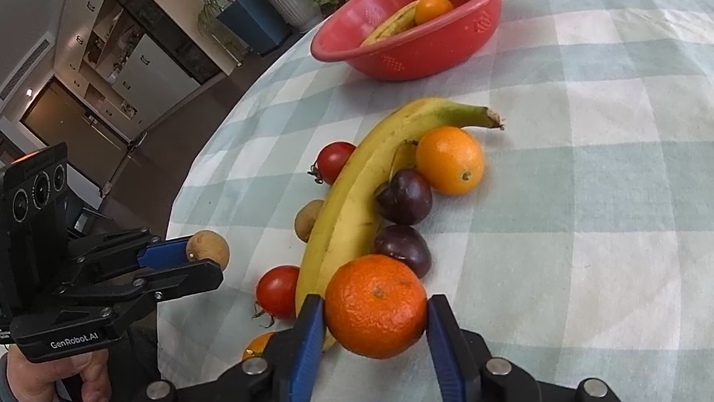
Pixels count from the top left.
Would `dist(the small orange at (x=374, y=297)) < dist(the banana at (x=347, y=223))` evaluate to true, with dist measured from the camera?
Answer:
yes
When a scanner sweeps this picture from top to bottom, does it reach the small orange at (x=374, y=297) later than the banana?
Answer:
yes
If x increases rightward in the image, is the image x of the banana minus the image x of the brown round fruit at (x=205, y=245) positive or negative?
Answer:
positive
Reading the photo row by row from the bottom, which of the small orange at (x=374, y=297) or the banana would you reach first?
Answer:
the small orange
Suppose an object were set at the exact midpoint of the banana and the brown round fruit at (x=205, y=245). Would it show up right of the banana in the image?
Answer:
no
